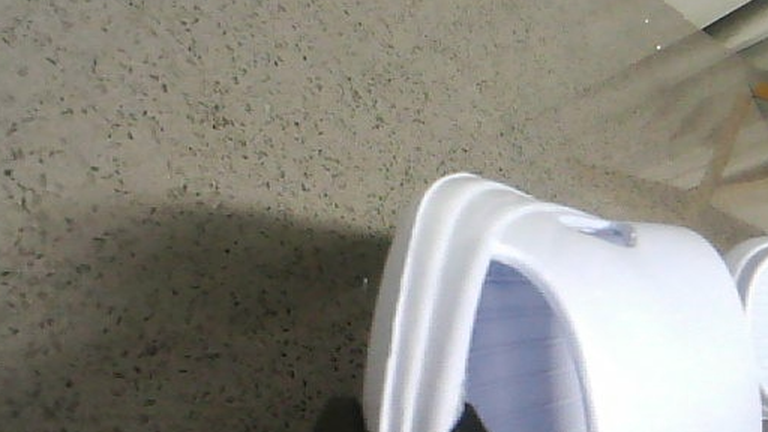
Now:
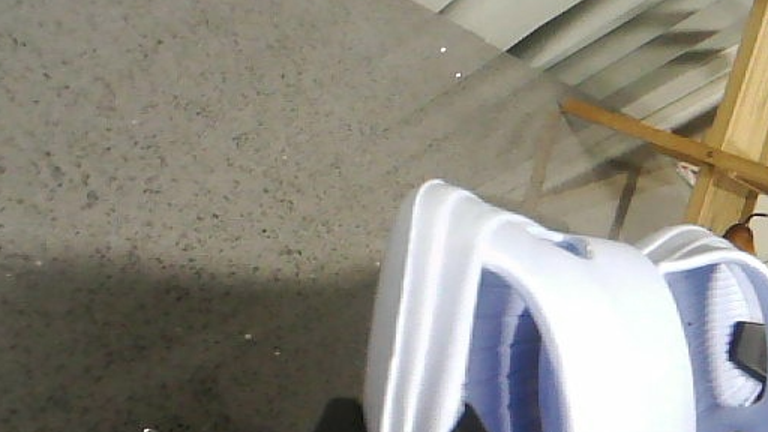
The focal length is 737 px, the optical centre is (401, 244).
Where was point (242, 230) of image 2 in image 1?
[480, 164]
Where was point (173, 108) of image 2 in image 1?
[431, 50]
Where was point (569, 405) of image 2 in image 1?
moved
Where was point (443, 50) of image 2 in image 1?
[646, 21]
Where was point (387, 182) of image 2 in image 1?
[594, 141]
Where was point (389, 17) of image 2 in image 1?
out of view
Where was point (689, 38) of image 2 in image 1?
out of view
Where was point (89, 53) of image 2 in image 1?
out of view
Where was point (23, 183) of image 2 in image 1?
[332, 98]
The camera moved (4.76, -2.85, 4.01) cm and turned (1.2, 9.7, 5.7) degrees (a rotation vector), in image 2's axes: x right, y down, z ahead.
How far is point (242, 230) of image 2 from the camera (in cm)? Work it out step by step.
In image 1: (480, 164)
Lens distortion: small
Corrected for the turn = (480, 164) rotated by (-1.2, -9.7, -5.7) degrees = (348, 179)
Shift in x = 348 - 242 = 106 px
Pixels from centre = 348 - 401 = -53 px
Depth = (focal length * move right - pixels from centre * move ahead) / shift = (737 * 4.76 - (-53) * 4.01) / 106 = (3508.12 - (-212.53)) / 106 = 3720.65 / 106 = 35.1 cm
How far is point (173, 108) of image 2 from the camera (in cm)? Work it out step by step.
In image 1: (431, 50)
Lens distortion: small
Corrected for the turn = (431, 50) rotated by (-1.2, -9.7, -5.7) degrees = (287, 69)
Shift in x = 287 - 173 = 114 px
Pixels from centre = 287 - 401 = -114 px
Depth = (focal length * move right - pixels from centre * move ahead) / shift = (737 * 4.76 - (-114) * 4.01) / 114 = (3508.12 - (-457.14)) / 114 = 3965.26 / 114 = 34.8 cm
